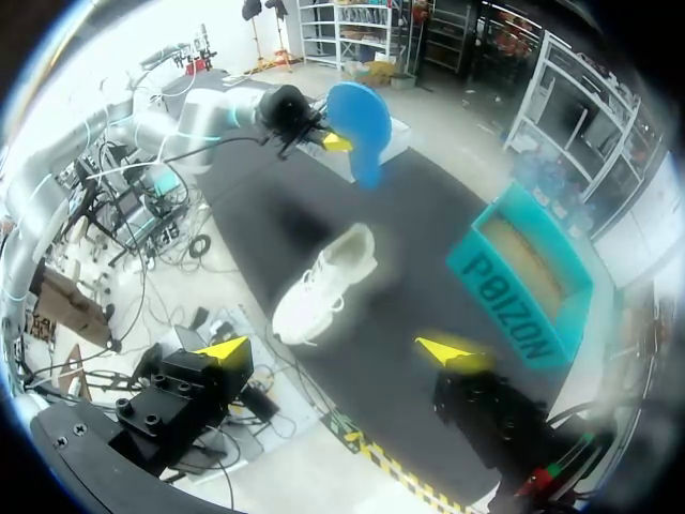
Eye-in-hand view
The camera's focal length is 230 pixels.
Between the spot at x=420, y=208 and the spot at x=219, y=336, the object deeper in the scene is the spot at x=219, y=336.
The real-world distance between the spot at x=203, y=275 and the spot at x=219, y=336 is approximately 526 millimetres.
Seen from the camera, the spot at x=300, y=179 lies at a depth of 663 millimetres.
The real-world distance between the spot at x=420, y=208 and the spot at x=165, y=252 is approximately 1843 millimetres.
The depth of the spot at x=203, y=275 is 1363 millimetres.
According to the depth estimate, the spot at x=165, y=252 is 1463 millimetres from the camera.
